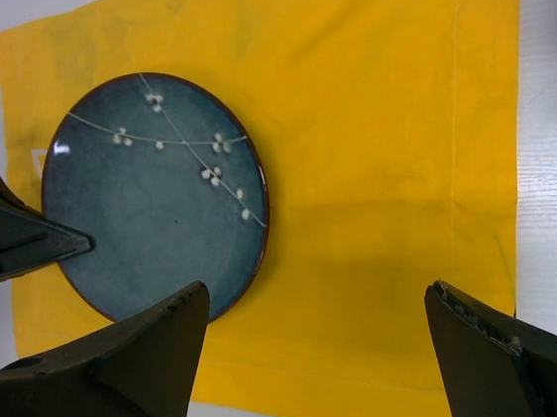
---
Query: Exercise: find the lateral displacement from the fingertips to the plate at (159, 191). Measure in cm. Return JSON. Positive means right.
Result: {"right_cm": -13.6}
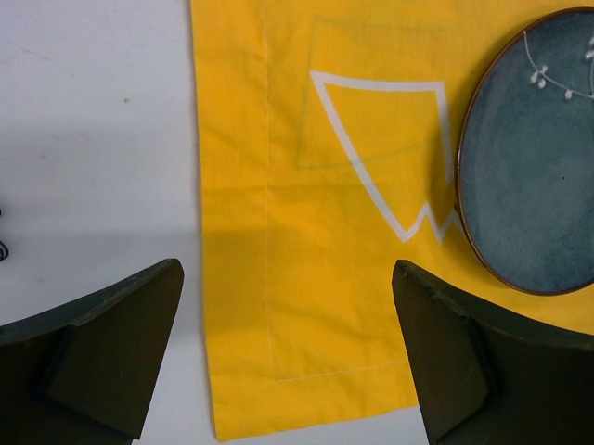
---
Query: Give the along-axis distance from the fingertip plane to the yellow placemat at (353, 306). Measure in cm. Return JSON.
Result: {"answer_cm": 4.1}
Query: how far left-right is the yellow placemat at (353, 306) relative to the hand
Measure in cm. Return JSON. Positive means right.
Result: {"right_cm": 4.5}
